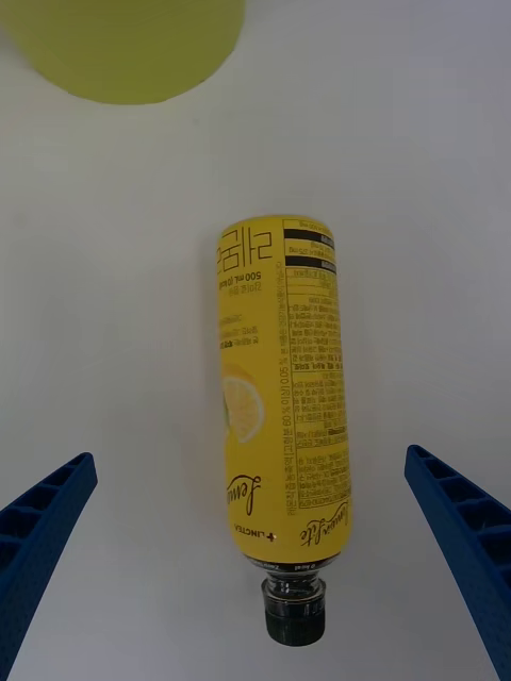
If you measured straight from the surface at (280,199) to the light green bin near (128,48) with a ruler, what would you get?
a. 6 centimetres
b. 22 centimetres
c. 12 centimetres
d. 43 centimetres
c
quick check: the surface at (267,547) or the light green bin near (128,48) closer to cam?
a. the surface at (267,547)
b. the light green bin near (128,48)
a
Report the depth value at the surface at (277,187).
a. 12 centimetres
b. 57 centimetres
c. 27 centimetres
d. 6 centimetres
c
